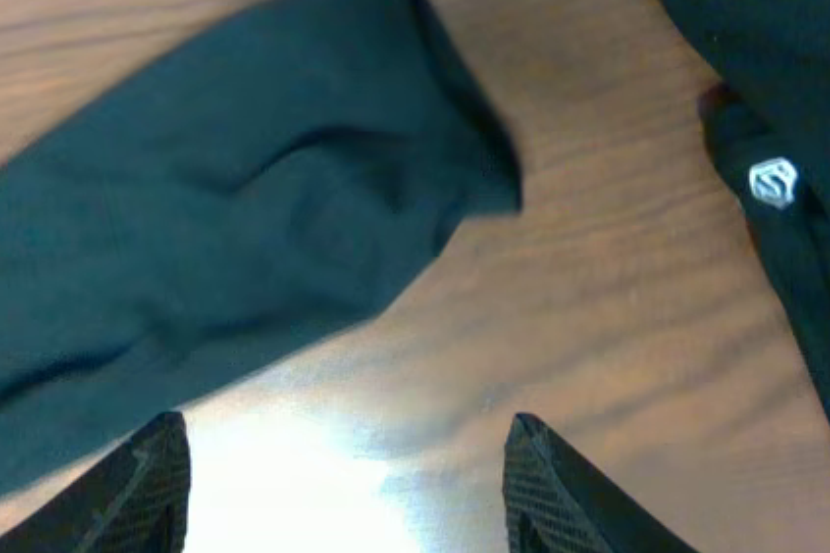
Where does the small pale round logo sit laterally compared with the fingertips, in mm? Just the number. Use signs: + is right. +149
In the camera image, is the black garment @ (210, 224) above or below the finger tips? Above
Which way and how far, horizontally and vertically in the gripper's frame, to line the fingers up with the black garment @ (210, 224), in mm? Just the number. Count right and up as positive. [-56, -33]
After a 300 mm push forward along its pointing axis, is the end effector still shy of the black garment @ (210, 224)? No
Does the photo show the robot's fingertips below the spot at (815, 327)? Yes
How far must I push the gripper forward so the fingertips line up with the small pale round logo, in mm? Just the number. 139
